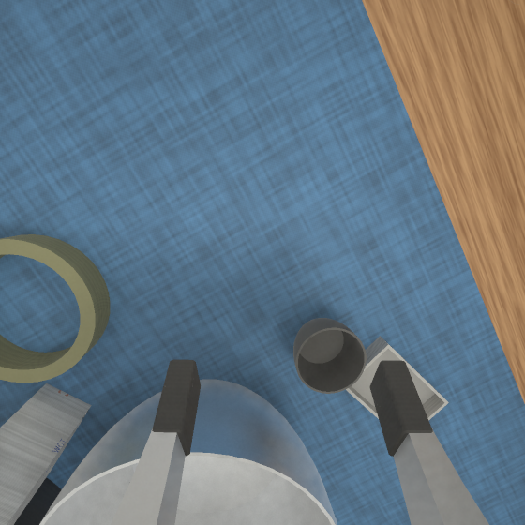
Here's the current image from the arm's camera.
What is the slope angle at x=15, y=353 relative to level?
90 deg
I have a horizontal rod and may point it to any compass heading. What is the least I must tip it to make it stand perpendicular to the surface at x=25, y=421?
0 deg
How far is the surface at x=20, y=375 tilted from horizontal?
0 deg
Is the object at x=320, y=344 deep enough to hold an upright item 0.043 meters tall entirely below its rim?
Nope
